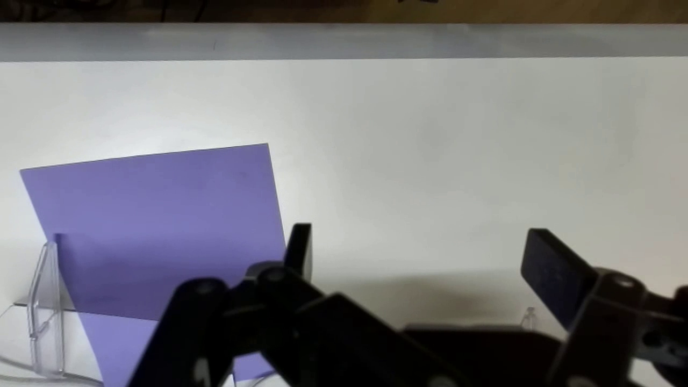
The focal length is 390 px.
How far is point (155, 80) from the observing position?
398mm

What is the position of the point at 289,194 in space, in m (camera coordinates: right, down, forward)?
(-0.066, -0.001, 0.457)

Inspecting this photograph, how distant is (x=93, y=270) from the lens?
462mm

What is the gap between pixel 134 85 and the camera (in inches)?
15.64

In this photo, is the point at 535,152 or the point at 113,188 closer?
the point at 113,188

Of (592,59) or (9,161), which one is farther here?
(592,59)

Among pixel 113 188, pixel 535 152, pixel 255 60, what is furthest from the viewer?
pixel 535 152

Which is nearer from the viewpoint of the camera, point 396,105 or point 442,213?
point 396,105

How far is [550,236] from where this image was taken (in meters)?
0.148

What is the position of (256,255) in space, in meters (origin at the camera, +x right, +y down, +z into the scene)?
(-0.109, 0.073, 0.480)

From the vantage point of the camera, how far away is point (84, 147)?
413 mm

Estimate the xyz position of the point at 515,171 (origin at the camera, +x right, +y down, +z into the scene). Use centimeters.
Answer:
(20.6, -3.0, 48.0)

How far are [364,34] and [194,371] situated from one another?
15.69 inches

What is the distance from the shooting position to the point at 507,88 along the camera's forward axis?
441 millimetres

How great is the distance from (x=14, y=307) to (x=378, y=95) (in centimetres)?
49.1

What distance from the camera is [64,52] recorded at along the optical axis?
38.3 cm

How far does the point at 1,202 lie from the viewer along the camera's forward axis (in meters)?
0.423

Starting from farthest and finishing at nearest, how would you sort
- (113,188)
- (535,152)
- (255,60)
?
(535,152) → (113,188) → (255,60)

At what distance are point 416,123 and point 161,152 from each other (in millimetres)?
280

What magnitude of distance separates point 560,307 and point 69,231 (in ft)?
1.615

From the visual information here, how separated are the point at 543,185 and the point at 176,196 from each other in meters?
0.440

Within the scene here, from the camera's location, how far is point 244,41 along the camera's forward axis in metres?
0.402

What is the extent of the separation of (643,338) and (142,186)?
0.449m
